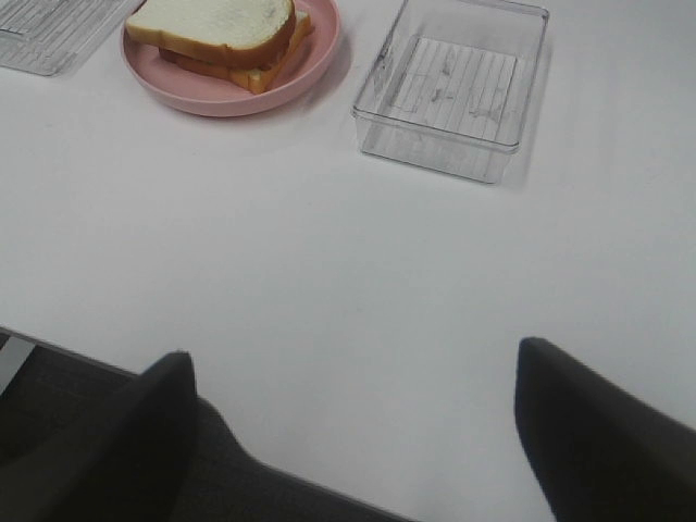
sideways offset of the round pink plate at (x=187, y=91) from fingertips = 139 millimetres left.
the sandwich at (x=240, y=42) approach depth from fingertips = 398 millimetres.
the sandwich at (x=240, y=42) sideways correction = 83 millimetres left.
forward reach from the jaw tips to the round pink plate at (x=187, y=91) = 422 millimetres.
